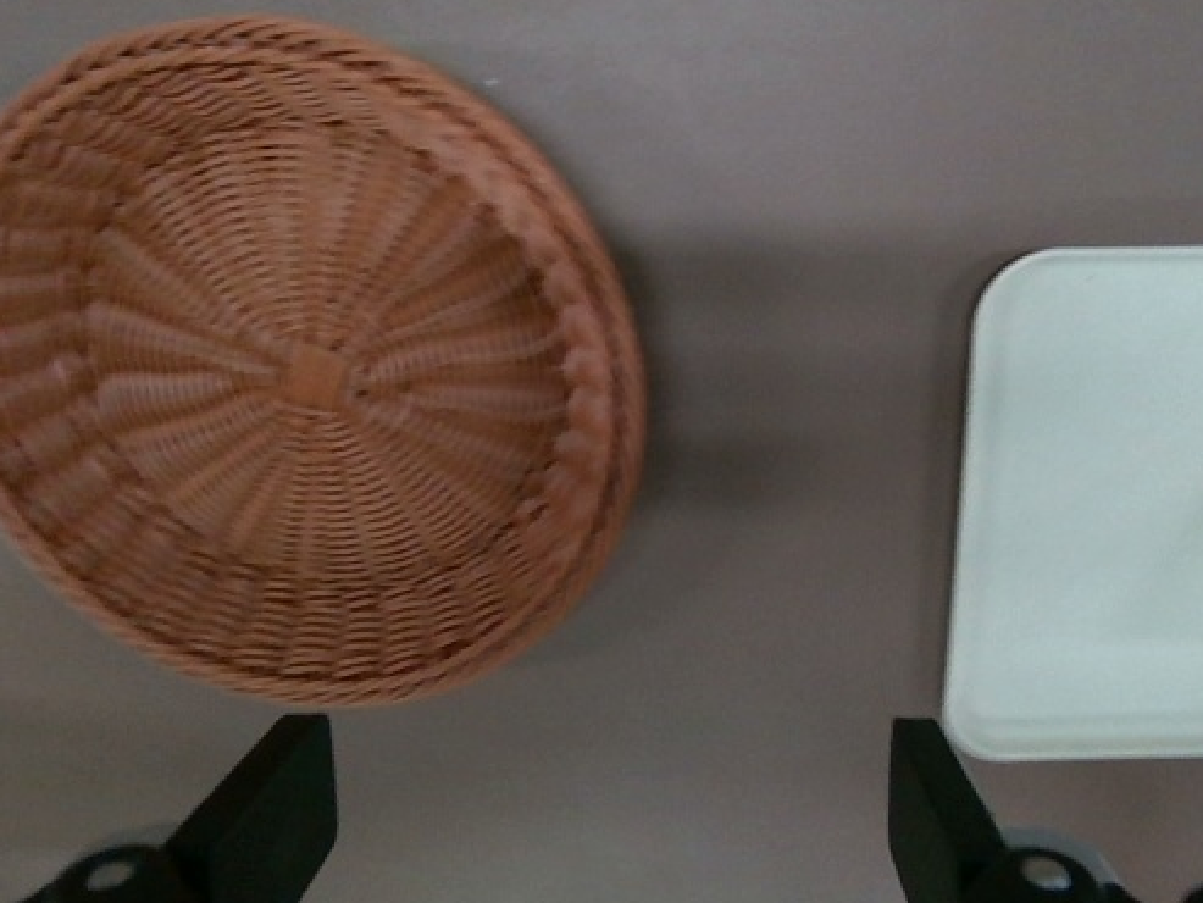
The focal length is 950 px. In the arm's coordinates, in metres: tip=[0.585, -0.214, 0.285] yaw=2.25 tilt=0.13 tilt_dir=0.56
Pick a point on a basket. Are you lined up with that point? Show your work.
Basket: pixel (281, 352)
Spot straight below the gripper: (669, 355)
Offset right in the image ≈ -0.174 m
Offset up in the image ≈ 0.006 m
Image right, in the arm's axes = (cos(yaw), sin(yaw)) = (cos(2.25), sin(2.25)) = (-0.628, 0.778)
Image up, in the arm's axes = (-sin(yaw), cos(yaw)) = (-0.778, -0.628)
Move = offset right × image right + offset up × image up = -0.174 × (-0.628, 0.778) + 0.006 × (-0.778, -0.628) = (0.105, -0.139) m
New position = tip + move = (0.585, -0.214) + (0.105, -0.139) = (0.690, -0.353) m
Distance to move = √(0.105² + (-0.139)²) = 0.174 m
Lined up (within 0.02 m)? 0.174 ≥ 0.02, so no
